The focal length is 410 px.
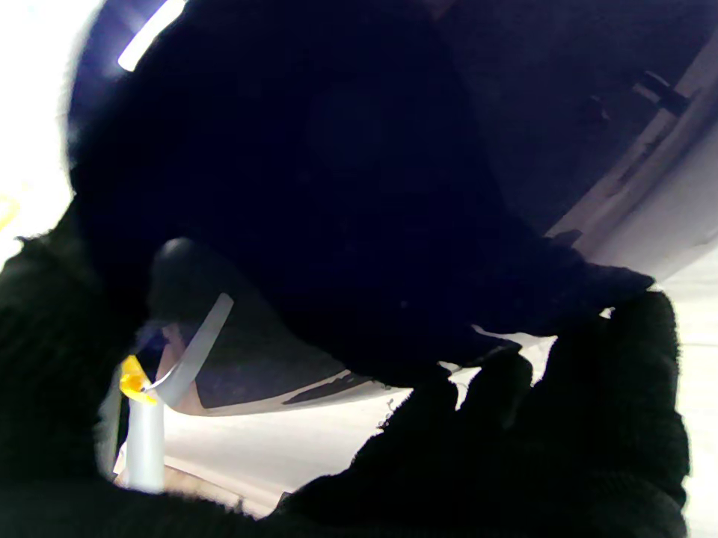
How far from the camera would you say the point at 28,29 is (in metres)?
0.147

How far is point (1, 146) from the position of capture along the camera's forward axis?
7.99 inches

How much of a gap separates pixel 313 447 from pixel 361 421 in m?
0.105

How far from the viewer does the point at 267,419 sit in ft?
1.199

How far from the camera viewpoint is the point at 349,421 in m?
0.307

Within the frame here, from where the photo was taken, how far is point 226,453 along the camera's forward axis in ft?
1.677

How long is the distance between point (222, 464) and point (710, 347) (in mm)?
584

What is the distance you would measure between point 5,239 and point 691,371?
1.272 feet

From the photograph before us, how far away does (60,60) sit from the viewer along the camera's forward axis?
152mm

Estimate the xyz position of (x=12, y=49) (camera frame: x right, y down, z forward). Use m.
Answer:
(-0.129, -0.082, 0.157)

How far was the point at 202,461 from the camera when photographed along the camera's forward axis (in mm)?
597

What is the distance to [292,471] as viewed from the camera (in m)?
0.470

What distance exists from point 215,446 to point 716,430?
48.9 centimetres

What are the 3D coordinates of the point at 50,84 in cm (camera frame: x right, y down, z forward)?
(-11.9, -7.2, 16.3)

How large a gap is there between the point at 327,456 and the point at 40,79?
352 mm

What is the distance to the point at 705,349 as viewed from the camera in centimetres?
14.6

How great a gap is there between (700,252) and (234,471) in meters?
0.602

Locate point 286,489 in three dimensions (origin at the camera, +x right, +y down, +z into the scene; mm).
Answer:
(-98, 300, 556)
